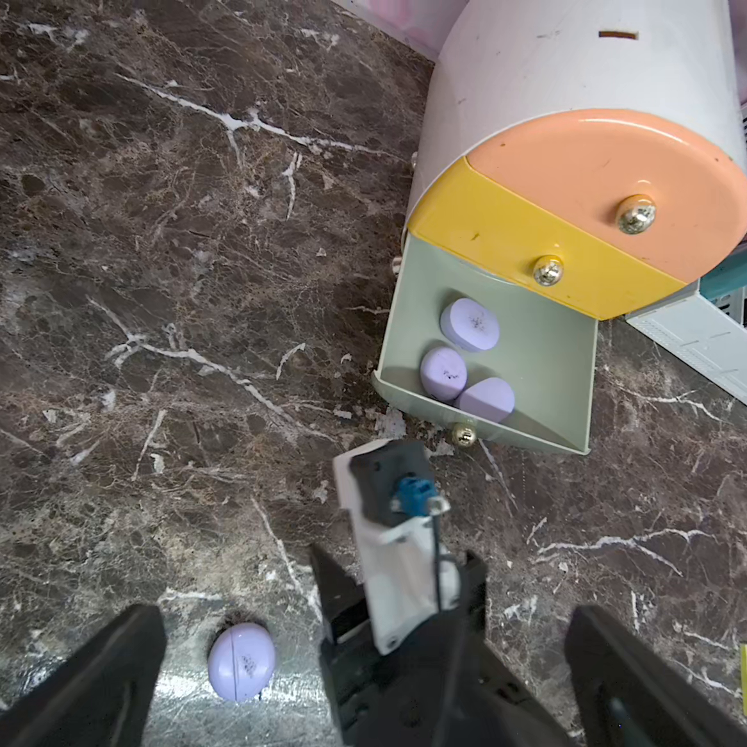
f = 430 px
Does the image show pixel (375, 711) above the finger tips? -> No.
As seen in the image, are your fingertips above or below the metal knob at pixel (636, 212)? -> In the image, the fingertips are below the metal knob at pixel (636, 212).
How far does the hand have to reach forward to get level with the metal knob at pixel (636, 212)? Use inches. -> Looks like 9 in.
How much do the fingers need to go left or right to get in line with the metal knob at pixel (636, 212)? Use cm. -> For the metal knob at pixel (636, 212): 17 cm to the right.
